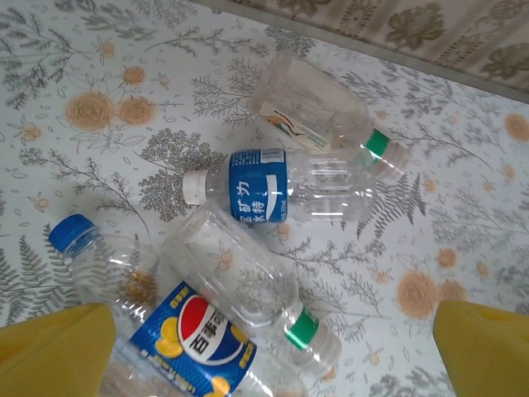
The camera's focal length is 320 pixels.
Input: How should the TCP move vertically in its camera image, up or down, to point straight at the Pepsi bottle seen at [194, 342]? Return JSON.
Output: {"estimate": "down"}
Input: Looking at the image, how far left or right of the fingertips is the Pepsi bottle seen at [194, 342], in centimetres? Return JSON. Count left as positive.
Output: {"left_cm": 5.2}
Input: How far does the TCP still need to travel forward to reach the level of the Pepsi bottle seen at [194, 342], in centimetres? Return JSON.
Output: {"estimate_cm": 8.4}
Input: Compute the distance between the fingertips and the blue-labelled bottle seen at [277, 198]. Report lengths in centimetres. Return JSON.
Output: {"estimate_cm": 16.7}
